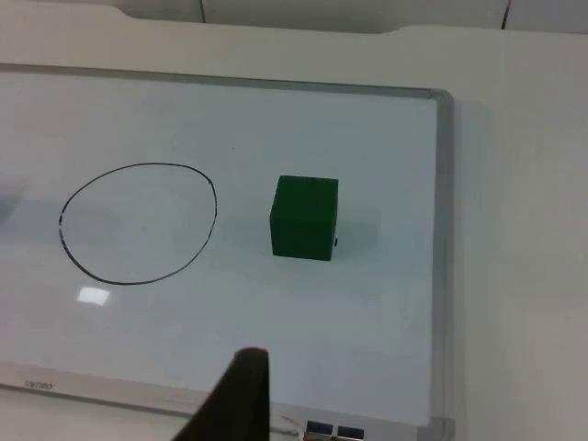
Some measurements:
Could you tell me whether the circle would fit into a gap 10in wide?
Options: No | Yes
Yes
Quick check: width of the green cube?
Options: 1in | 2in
2in
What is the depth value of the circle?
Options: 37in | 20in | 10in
20in
